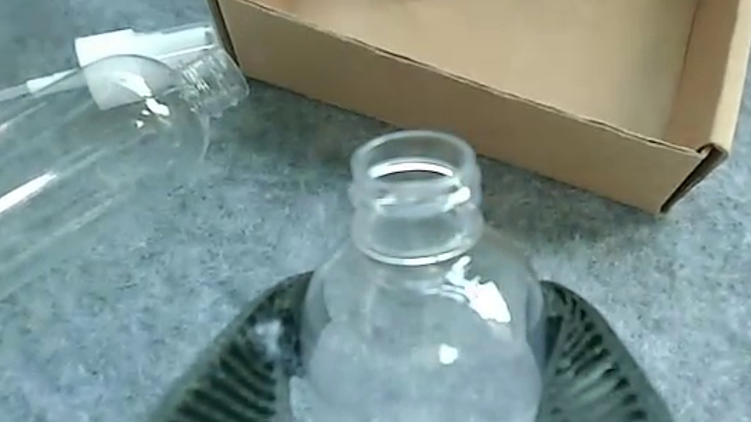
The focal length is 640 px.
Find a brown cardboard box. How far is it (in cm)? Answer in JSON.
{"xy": [591, 70], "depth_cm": 22.9}
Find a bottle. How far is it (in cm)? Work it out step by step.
Position in the image: (422, 344)
Opposite edges: (302, 323), (542, 323)
Size in the image = 542 - 302 = 240 px
Actual size ≈ 4.1 cm
Distance = focal length · actual size / size in the image = 640 · 4.1 / 240 = 10.9 cm
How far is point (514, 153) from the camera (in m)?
0.20
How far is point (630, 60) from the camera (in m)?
0.23
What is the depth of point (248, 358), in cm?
9.8
